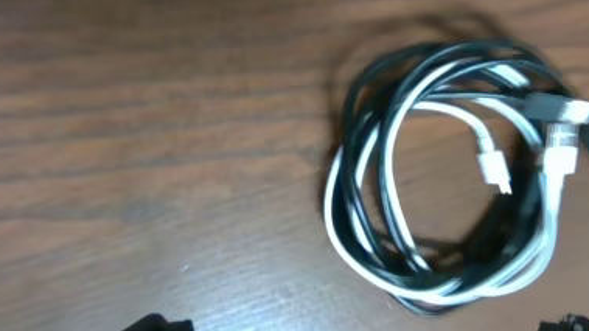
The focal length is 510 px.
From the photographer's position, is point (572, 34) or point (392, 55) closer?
point (392, 55)

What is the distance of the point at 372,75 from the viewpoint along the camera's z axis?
9.34 inches

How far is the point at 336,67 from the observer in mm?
236

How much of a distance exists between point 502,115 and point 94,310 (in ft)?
0.693

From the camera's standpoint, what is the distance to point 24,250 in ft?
0.698

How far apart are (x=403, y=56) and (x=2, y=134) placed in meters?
0.171

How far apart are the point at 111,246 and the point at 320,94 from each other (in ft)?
0.361

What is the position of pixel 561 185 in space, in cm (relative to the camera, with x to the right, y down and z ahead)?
(13.5, 1.0, 23.8)

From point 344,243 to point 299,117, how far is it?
2.39 inches

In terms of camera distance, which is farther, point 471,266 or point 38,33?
point 471,266

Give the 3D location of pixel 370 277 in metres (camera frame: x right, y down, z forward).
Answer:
(0.035, 0.050, 0.224)

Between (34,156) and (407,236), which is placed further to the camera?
(407,236)

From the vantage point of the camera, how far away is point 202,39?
0.224 metres

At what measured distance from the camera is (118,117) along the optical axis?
0.717ft

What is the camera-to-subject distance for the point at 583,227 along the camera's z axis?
26.6 cm

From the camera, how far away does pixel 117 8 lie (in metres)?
0.217

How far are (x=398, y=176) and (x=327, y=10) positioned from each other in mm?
86

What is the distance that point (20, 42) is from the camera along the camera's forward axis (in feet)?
0.693

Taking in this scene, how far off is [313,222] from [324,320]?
0.153ft

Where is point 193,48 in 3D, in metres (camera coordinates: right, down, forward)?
(-0.042, -0.050, 0.223)

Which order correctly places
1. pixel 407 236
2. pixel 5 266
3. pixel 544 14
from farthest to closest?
pixel 544 14 > pixel 407 236 > pixel 5 266

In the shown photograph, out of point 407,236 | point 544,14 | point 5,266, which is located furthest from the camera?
point 544,14

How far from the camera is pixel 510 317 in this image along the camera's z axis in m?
0.257
